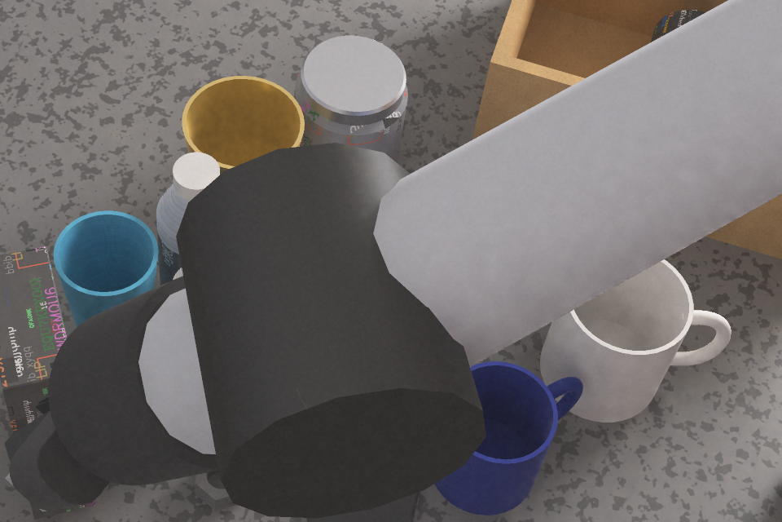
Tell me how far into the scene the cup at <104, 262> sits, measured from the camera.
The image puts the cup at <104, 262> at a depth of 98.9 cm.
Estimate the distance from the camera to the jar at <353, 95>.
Measured from the camera, the jar at <353, 95> is 103.7 cm away.
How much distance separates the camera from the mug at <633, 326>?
The camera sees the mug at <633, 326> at a depth of 105.5 cm.
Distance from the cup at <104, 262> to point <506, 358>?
A string stretched from point <506, 358> to the cup at <104, 262> would measure 29.2 cm.
